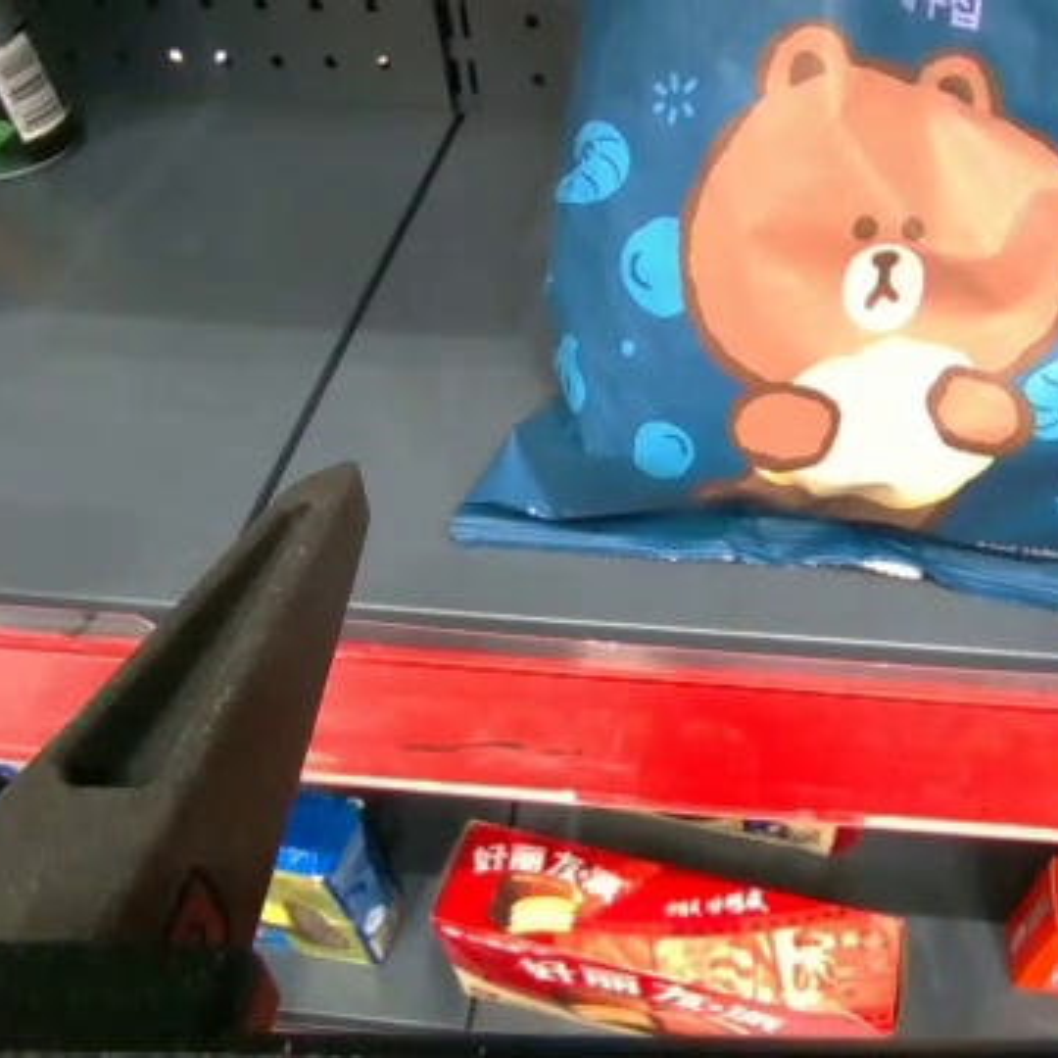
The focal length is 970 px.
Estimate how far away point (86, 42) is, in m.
0.397
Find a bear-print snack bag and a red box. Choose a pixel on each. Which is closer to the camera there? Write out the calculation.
Bear-print snack bag: pixel (906, 218), depth ~ 17.2 cm
Red box: pixel (633, 944), depth ~ 45.2 cm
Depths: 17.2 < 45.2
Closer to the camera: bear-print snack bag
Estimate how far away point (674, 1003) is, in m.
0.454
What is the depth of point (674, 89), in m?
0.172
